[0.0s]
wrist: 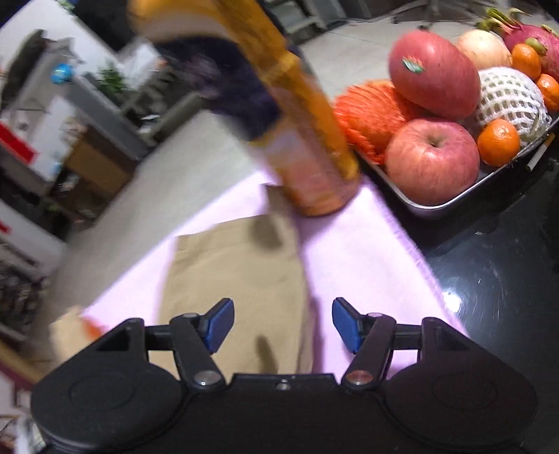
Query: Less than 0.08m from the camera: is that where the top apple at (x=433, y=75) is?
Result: Nope.
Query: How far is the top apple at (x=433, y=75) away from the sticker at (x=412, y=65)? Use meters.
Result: 0.02m.
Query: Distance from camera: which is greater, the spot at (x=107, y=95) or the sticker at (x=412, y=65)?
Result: The spot at (x=107, y=95).
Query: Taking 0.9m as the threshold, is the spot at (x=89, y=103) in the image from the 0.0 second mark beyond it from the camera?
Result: Yep.
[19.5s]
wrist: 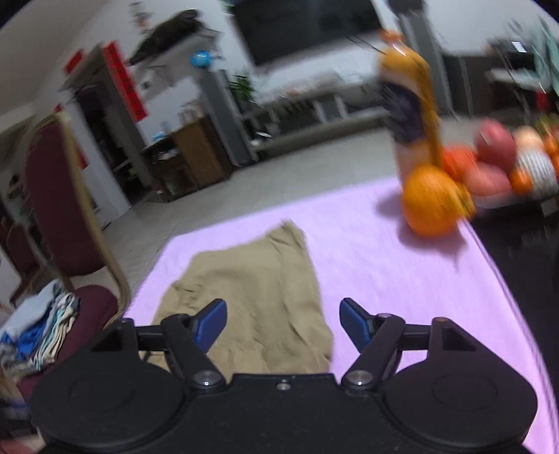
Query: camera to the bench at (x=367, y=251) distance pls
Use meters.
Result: 0.39m.
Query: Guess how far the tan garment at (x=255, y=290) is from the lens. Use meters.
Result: 0.38m.
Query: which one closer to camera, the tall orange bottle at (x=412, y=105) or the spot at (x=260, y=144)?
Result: The tall orange bottle at (x=412, y=105).
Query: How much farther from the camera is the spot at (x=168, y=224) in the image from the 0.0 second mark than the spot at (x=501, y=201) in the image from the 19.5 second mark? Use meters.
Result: 0.92m.
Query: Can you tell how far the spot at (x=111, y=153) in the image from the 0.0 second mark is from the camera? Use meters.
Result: 1.74m.
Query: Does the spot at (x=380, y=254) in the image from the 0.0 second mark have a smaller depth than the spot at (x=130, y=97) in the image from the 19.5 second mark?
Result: Yep.
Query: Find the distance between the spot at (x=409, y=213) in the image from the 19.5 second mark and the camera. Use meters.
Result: 0.35m.
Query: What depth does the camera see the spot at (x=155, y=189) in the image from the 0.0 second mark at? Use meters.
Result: 1.53m.
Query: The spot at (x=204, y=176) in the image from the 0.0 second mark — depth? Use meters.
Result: 1.25m.
